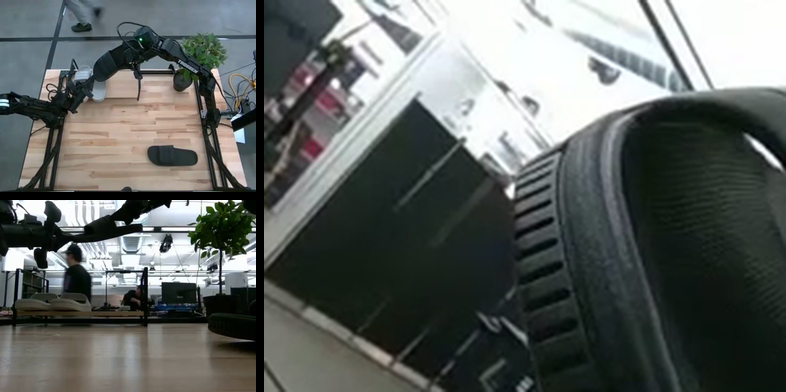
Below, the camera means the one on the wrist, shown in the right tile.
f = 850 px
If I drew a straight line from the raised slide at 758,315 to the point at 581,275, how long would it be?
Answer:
0.04 m
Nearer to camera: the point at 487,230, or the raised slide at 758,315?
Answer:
The raised slide at 758,315
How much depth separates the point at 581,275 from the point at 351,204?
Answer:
5.06 m
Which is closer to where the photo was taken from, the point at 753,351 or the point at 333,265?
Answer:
The point at 753,351
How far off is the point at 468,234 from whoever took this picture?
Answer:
5.30 m
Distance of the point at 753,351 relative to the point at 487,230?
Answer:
5.19 m
